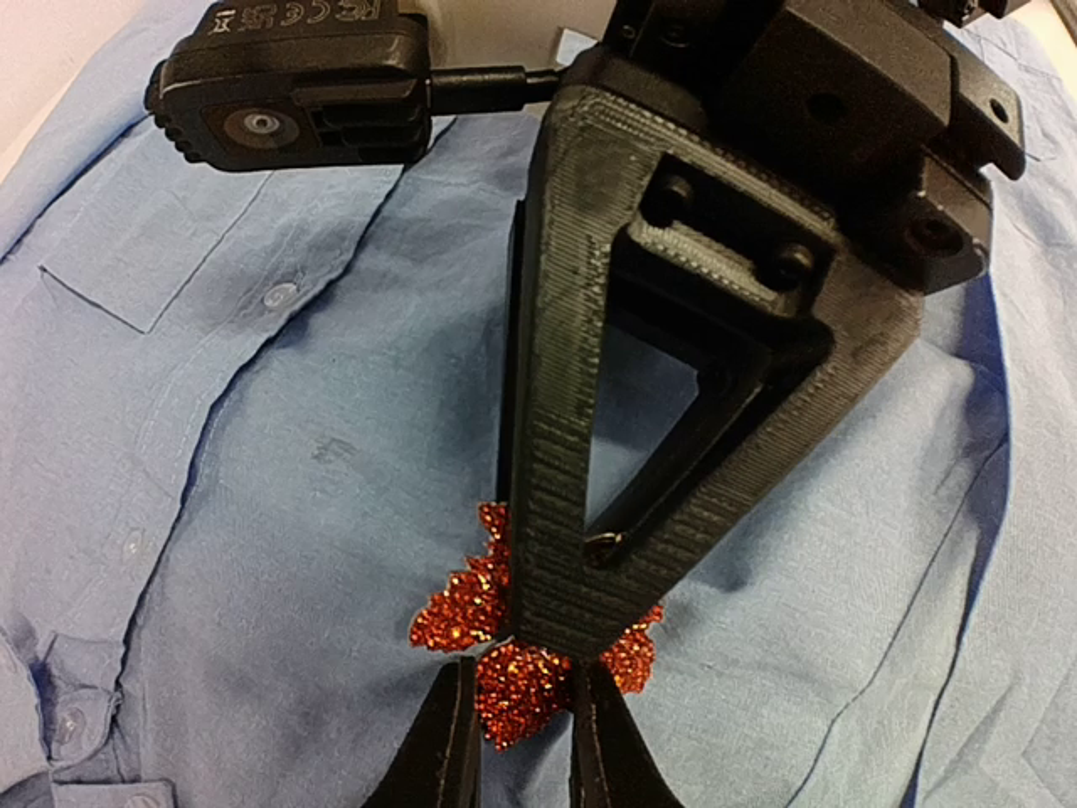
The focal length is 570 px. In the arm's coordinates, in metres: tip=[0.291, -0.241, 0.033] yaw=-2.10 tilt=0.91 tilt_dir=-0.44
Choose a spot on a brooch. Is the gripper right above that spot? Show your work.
Brooch: pixel (522, 682)
Going straight down, the gripper lands at: (531, 685)
Gap right in the picture ≈ 0.001 m
Gap up in the picture ≈ 0.002 m
Picture right, in the arm's axes = (cos(yaw), sin(yaw)) = (cos(-2.10), sin(-2.10)) = (-0.505, -0.863)
Picture up, in the arm's axes = (-sin(yaw), cos(yaw)) = (0.863, -0.505)
Move = gap right × picture right + gap up × picture up = 0.001 × (-0.505, -0.863) + 0.002 × (0.863, -0.505) = (0.001, -0.002) m
New position = tip + move = (0.291, -0.241) + (0.001, -0.002) = (0.292, -0.243) m
Length of the move = √(0.001² + (-0.002)²) = 0.002 m
Lined up (within 0.02 m)? 0.002 < 0.02, so yes
